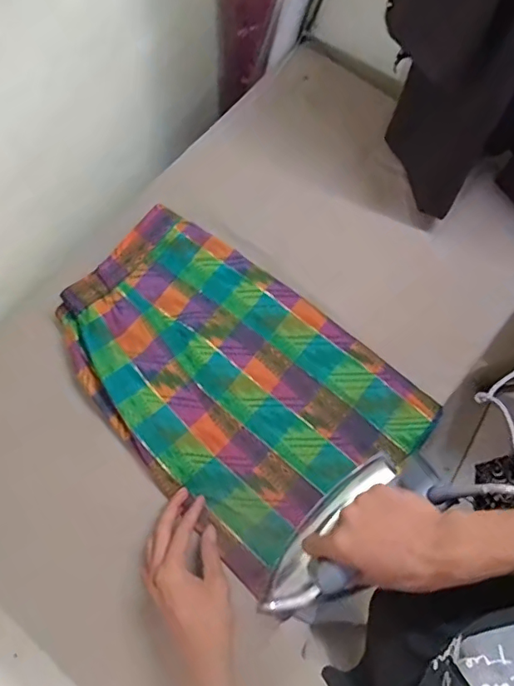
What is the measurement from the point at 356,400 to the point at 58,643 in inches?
16.23

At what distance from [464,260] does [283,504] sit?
0.38 m

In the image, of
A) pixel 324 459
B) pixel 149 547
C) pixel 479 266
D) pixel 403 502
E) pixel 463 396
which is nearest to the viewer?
pixel 403 502

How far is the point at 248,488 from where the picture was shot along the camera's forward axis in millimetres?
566

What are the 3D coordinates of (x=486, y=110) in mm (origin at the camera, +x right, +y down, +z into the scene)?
(223, -227, 501)

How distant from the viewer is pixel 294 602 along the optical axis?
0.53m

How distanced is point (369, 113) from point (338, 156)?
0.08 meters

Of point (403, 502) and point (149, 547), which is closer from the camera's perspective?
point (403, 502)

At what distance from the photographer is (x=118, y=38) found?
1.993ft

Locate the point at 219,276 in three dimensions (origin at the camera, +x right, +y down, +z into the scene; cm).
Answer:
(-4.5, -8.1, 63.2)

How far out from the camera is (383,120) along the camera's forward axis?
27.23 inches

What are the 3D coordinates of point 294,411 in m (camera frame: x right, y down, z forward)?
(0.043, 0.079, 0.591)

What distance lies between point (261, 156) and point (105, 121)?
0.659 ft

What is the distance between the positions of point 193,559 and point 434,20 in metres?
0.58

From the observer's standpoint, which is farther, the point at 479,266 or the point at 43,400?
the point at 479,266

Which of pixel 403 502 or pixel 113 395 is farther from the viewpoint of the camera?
pixel 113 395

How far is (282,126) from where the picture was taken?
69.7 cm

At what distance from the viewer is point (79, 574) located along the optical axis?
55.8cm

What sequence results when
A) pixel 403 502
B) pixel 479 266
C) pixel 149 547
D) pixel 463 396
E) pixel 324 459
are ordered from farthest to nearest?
pixel 463 396, pixel 479 266, pixel 324 459, pixel 149 547, pixel 403 502

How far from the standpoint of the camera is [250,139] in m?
0.69

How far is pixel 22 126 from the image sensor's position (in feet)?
1.75

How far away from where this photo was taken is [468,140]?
0.54 m

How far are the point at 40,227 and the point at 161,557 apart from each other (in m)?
0.38
